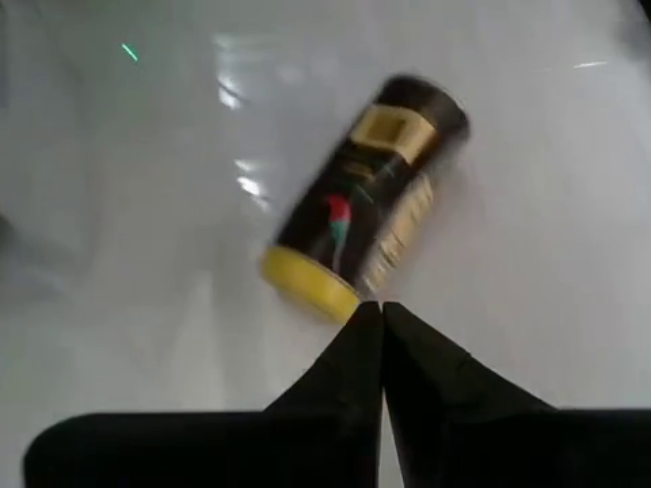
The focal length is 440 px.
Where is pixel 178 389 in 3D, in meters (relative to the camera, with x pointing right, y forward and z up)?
(-0.068, 0.206, -0.068)

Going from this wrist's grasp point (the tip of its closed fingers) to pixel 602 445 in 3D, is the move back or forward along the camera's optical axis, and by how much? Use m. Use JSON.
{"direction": "back", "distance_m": 0.074}

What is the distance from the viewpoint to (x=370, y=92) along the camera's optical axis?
0.819 feet

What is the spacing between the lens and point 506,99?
0.798 ft

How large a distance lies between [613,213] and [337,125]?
0.498ft

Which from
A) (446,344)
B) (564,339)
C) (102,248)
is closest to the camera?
(446,344)

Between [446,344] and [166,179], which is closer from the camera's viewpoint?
[446,344]

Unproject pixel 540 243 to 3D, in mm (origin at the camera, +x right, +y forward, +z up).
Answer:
(108, 217, 0)

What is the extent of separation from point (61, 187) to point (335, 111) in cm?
15.4

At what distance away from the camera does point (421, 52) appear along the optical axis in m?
0.257

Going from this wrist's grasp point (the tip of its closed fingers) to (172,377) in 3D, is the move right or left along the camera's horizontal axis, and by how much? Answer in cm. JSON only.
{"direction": "left", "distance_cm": 8.6}

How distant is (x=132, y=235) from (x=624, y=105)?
0.276 m

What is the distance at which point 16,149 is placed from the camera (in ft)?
0.818

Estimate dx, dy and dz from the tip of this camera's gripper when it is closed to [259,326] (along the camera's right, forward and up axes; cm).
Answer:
(-4.6, 10.4, -2.1)

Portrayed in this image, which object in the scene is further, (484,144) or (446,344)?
(484,144)

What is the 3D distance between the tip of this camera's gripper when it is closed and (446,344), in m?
0.029

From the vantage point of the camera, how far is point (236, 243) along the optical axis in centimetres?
22.7

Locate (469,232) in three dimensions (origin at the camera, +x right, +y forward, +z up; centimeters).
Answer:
(7.3, 22.1, 0.6)

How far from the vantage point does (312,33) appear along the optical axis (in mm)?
265

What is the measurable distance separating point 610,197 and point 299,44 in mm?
193

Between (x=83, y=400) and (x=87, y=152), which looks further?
(x=87, y=152)

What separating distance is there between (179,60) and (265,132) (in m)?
0.073

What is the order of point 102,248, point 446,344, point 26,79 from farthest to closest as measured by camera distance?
point 26,79, point 102,248, point 446,344

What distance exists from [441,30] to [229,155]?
14.6 centimetres

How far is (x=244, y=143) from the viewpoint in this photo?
0.244 metres

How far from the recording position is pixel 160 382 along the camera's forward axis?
0.207 meters

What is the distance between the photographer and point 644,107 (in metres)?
0.237
